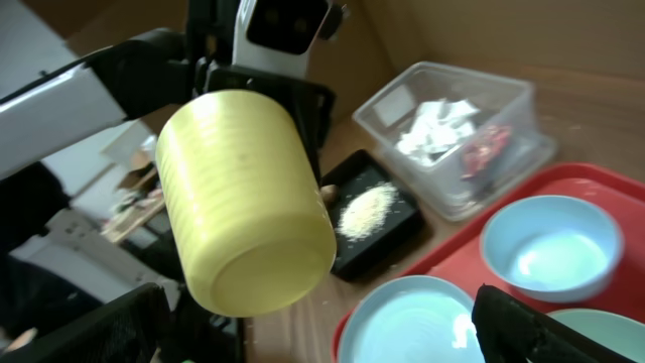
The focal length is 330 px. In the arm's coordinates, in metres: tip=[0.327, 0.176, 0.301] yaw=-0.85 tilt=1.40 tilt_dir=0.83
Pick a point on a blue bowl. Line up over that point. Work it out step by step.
Blue bowl: at (551, 237)
Spot straight below the gripper: below the image
Offset right in the image ≈ 0.120 m
Offset up in the image ≈ 0.209 m
Image right, in the arm's axes = (cos(yaw), sin(yaw)) = (cos(-0.85), sin(-0.85)) = (0.660, -0.751)
Image up, in the arm's axes = (-sin(yaw), cos(yaw)) = (0.751, 0.660)
Move = offset right × image right + offset up × image up = 0.120 × (0.660, -0.751) + 0.209 × (0.751, 0.660) = (0.236, 0.048) m
New position = tip + move = (0.327, 0.176) + (0.236, 0.048) = (0.563, 0.224) m
Length of the move = √(0.236² + 0.048²) = 0.241 m
Already lined up (within 0.02 m)? 0.241 ≥ 0.02, so no
